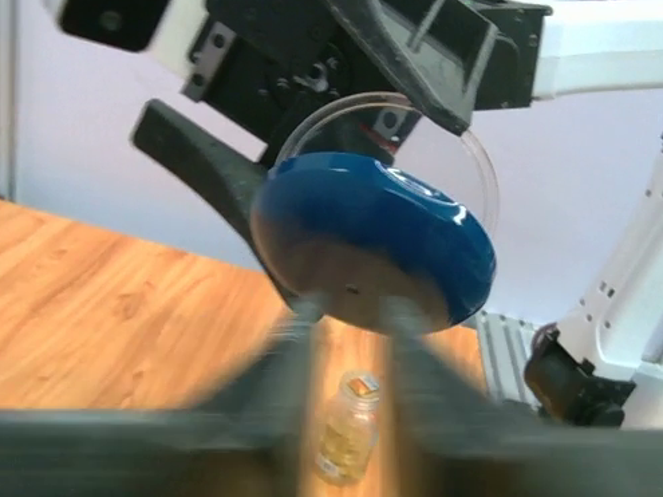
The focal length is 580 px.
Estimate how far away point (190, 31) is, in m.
0.249
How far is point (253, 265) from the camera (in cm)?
84.7
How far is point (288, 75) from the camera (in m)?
0.250
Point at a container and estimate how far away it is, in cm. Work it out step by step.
Pixel: (348, 433)
Edge pixels: (334, 482), (366, 373)
Span in the image = √((366 − 334)² + (482 − 373)²) = 114 px
Real span ≈ 10.2 cm
Distance from the camera = focal length × real span ÷ span in the image = 580 × 10.2 ÷ 114 = 51.9 cm
